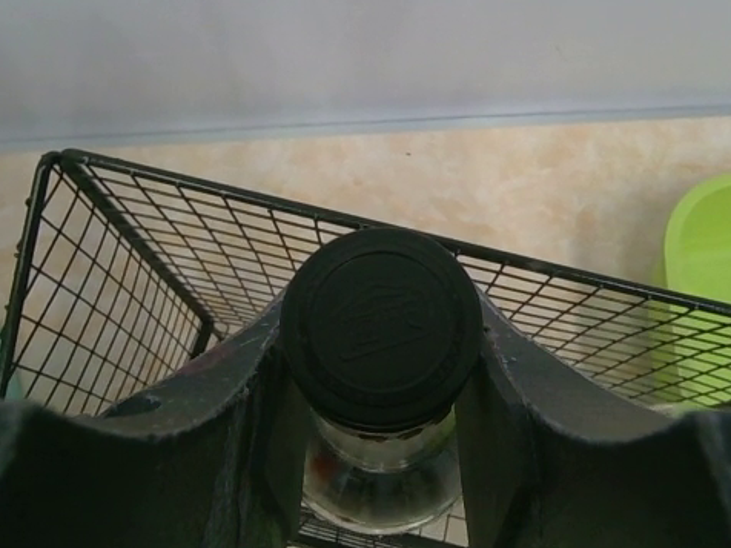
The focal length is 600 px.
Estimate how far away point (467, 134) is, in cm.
45.5
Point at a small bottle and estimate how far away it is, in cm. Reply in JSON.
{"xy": [380, 318], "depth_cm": 9.9}
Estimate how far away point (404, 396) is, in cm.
9.3
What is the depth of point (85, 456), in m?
0.04
